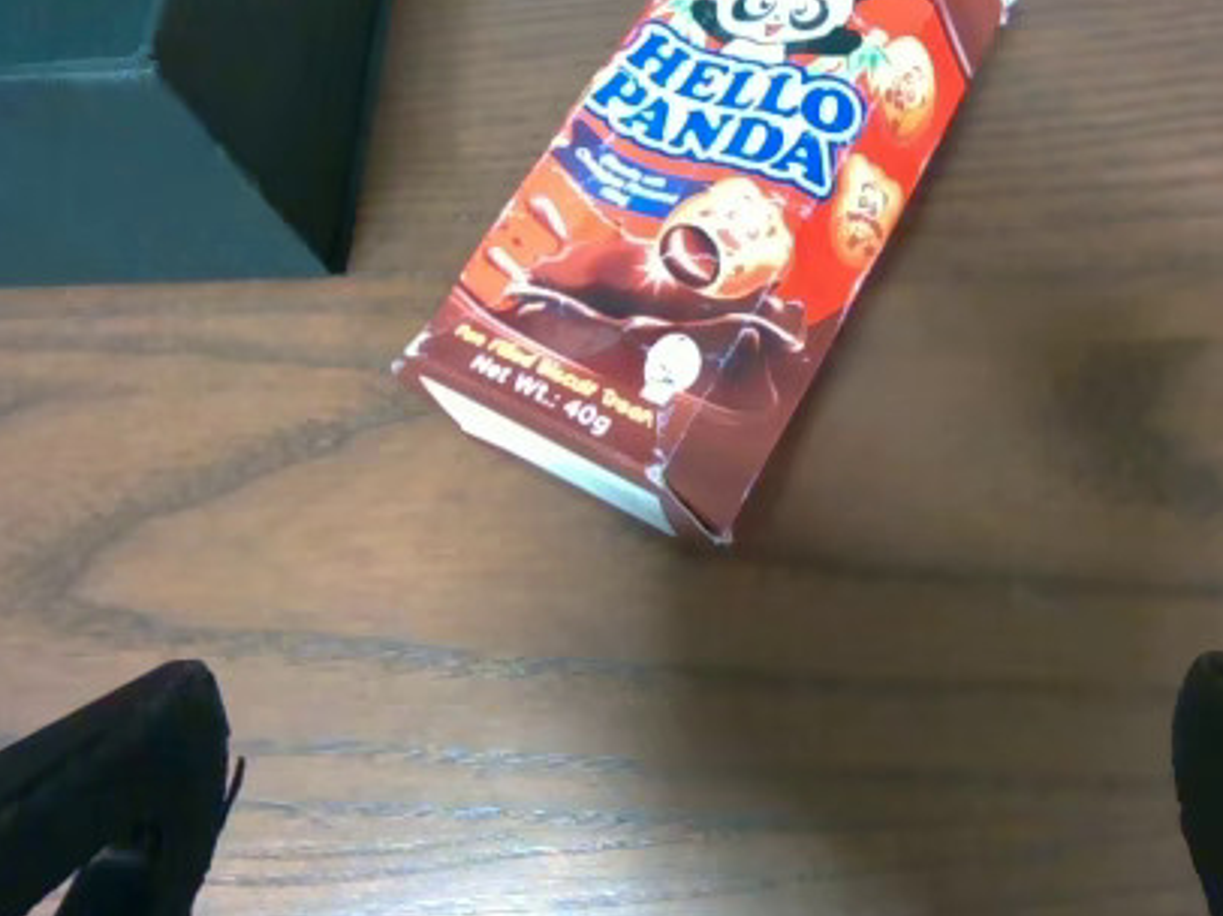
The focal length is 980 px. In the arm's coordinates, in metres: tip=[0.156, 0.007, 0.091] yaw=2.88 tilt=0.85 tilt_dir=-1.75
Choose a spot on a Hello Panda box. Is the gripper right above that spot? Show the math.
Hello Panda box: at (622, 345)
Going straight down, the gripper lands at: (730, 772)
Error right in the image ≈ -0.018 m
Error up in the image ≈ 0.070 m
Image right, in the arm's axes = (cos(yaw), sin(yaw)) = (cos(2.88), sin(2.88)) = (-0.966, 0.259)
Image up, in the arm's axes = (-sin(yaw), cos(yaw)) = (-0.259, -0.966)
Move = error right · image right + error up · image up = -0.018 · (-0.966, 0.259) + 0.070 · (-0.259, -0.966) = (-0.001, -0.072) m
Target = tip + move = (0.156, 0.007) + (-0.001, -0.072) = (0.155, -0.065) m
Length of the move = √((-0.001)² + (-0.072)²) = 0.072 m
Lined up (within 0.02 m)? 0.072 ≥ 0.02, so no
